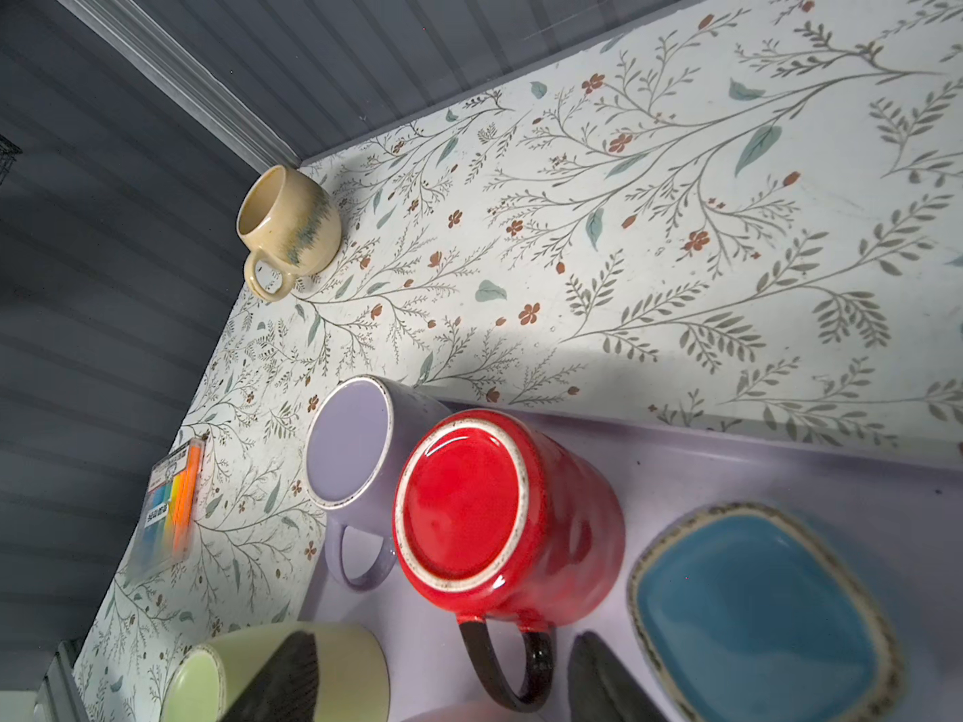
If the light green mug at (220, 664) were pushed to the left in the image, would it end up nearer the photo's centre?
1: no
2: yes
1
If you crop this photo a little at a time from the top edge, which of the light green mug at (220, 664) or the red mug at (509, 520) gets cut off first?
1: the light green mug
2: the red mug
2
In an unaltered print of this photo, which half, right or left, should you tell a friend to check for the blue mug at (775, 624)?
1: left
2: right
2
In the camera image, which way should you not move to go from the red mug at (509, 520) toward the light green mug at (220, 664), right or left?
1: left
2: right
2
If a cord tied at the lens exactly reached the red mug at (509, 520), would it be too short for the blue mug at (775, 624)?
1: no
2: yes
1
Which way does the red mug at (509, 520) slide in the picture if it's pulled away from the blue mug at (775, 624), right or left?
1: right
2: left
2
